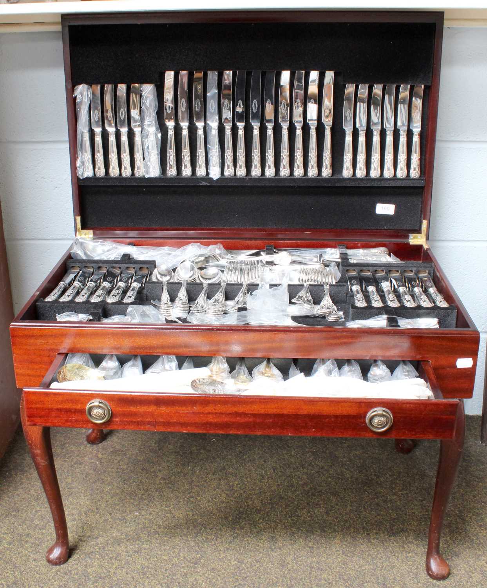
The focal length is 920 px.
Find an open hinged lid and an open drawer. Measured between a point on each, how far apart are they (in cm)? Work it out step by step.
Open hinged lid: at (262, 51), depth ≈ 191.1 cm
Open drawer: at (241, 412), depth ≈ 161.2 cm
Offset in the image plane ≈ 71.2 cm
Depth offset = 191.1 − 161.2 = 29.9 cm
Distance = √(offset in the image plane² + depth offset²) = √(71.2² + 29.9²) = 77.2 cm
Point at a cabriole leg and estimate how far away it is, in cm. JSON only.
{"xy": [443, 495], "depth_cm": 169.0}
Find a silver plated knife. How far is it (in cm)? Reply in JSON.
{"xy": [184, 123], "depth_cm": 196.5}
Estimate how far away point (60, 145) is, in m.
2.13
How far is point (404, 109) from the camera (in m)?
1.94
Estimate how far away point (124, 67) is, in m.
1.93
